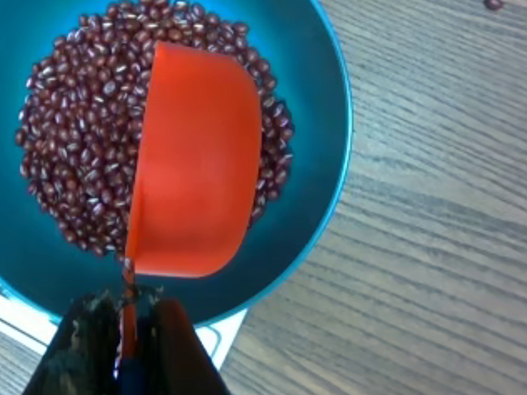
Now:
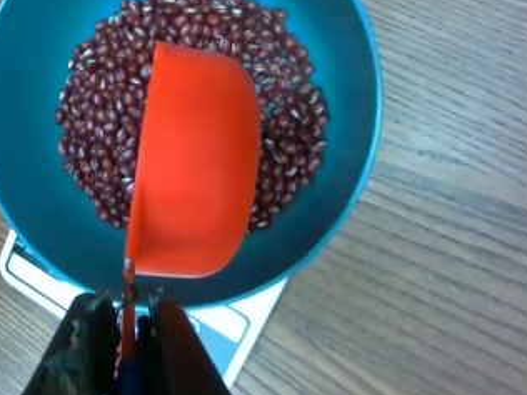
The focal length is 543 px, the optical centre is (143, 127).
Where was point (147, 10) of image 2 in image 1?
[107, 26]
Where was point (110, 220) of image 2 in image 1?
[77, 242]
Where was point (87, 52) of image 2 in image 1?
[46, 70]
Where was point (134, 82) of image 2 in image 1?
[97, 100]
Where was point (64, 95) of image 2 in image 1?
[23, 115]
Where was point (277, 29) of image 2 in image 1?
[239, 43]
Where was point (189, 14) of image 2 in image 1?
[150, 29]
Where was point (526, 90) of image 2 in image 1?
[469, 97]
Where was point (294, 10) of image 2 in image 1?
[255, 24]
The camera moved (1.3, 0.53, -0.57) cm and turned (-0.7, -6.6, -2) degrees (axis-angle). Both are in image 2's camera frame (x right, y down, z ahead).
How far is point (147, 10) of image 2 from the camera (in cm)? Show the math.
In image 1: (107, 26)
Lens distortion: small
Corrected for the turn = (107, 26) rotated by (0.7, 6.6, 2) degrees = (173, 19)
Disparity in x = 173 − 147 = 26 px
Pixels from centre = 173 − 143 = 30 px
Depth = (focal length × move right − pixels from centre × move ahead) / disparity = (543 × 1.3 − 30 × (-0.57)) / 26 = (705.9 − (-17.1)) / 26 = 723 / 26 = 27.8 cm
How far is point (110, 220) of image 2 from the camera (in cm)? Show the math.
In image 1: (77, 242)
Lens distortion: small
Corrected for the turn = (77, 242) rotated by (0.7, 6.6, 2) degrees = (136, 233)
Disparity in x = 136 − 110 = 26 px
Pixels from centre = 136 − 143 = -7 px
Depth = (focal length × move right − pixels from centre × move ahead) / disparity = (543 × 1.3 − (-7) × (-0.57)) / 26 = (705.9 − 3.99) / 26 = 701.91 / 26 = 27.0 cm
